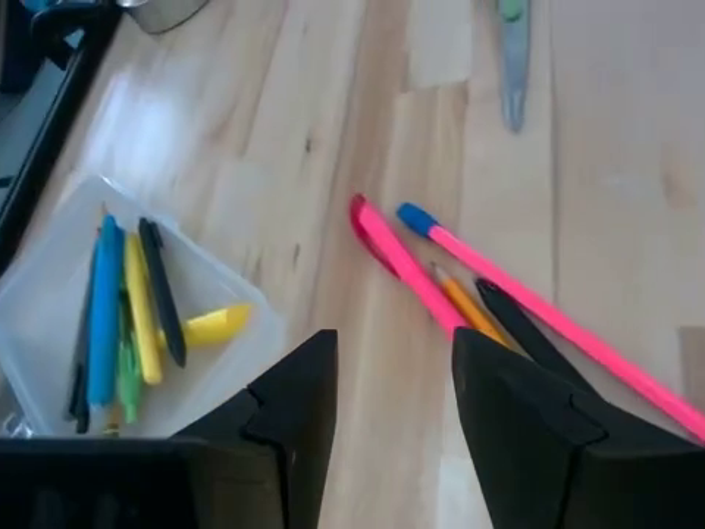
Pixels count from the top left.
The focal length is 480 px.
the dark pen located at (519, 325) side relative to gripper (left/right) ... right
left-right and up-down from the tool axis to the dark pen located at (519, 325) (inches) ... 2.3 to the right, then 1.3 down
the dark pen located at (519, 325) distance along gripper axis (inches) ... 3.2
